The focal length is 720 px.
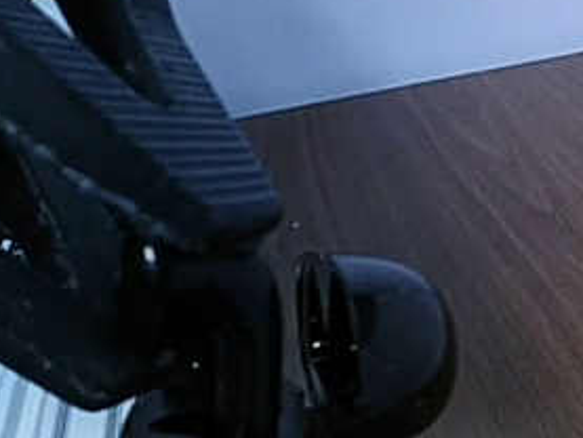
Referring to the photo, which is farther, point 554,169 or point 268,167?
point 268,167

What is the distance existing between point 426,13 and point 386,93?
103mm

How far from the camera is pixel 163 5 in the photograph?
0.087m

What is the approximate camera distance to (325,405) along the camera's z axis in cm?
7.5

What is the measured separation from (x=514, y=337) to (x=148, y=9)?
342 mm

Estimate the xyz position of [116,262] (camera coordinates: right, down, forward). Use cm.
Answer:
(-2.0, 0.5, 8.2)

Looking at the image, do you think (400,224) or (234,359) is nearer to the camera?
(234,359)

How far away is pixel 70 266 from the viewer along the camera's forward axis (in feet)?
0.259

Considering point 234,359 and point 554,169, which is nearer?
point 234,359

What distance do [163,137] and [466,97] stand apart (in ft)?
2.013

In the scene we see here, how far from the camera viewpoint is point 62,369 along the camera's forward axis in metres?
0.068

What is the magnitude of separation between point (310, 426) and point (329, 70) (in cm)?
67.1

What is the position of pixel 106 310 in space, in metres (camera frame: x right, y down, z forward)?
(-0.020, 0.010, 0.076)

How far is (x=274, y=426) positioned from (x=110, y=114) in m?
0.034

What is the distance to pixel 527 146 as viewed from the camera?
0.551 meters

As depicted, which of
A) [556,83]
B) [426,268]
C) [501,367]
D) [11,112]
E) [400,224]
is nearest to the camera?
[11,112]

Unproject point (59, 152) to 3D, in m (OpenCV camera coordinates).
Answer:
(-0.020, -0.006, 0.060)

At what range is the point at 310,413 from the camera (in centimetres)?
7.6

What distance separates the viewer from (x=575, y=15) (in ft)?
2.375

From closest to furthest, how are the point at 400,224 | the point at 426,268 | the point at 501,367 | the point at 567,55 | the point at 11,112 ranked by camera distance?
the point at 11,112, the point at 501,367, the point at 426,268, the point at 400,224, the point at 567,55

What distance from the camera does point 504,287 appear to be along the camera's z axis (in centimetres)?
41.7

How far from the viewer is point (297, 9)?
0.682 metres

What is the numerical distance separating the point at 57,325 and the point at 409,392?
3.7 cm
